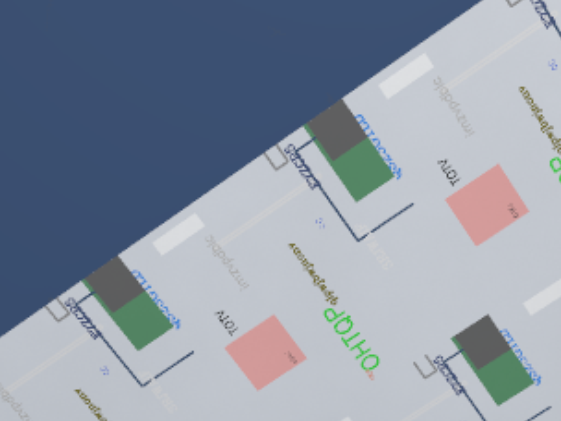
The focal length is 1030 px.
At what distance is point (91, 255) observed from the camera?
0.899 ft

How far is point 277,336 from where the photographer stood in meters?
0.28

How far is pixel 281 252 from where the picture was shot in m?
0.27

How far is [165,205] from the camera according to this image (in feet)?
0.89

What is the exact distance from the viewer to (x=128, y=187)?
270 mm

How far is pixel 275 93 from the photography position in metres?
0.27
